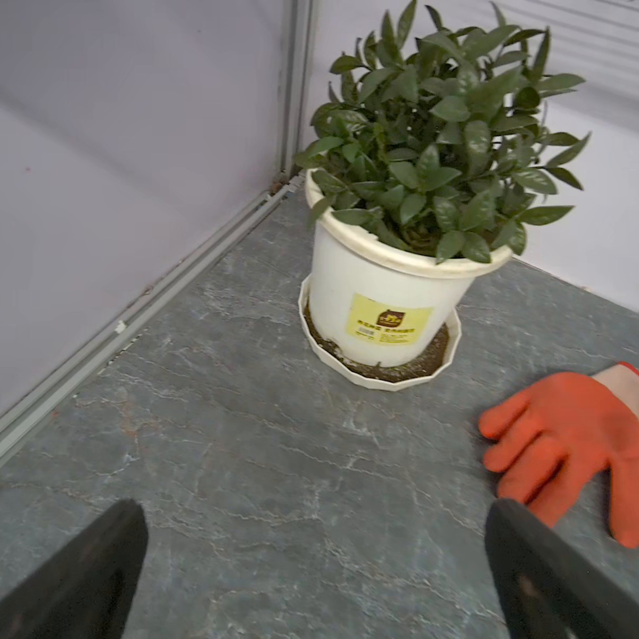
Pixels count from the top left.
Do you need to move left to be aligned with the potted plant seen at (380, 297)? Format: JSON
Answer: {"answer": false}
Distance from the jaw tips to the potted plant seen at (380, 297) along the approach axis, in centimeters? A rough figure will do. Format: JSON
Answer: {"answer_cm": 18}
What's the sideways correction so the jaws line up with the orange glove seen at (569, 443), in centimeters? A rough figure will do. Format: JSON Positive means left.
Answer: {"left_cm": -22}
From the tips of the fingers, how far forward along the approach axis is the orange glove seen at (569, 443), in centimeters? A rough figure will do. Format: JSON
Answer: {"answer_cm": 16}
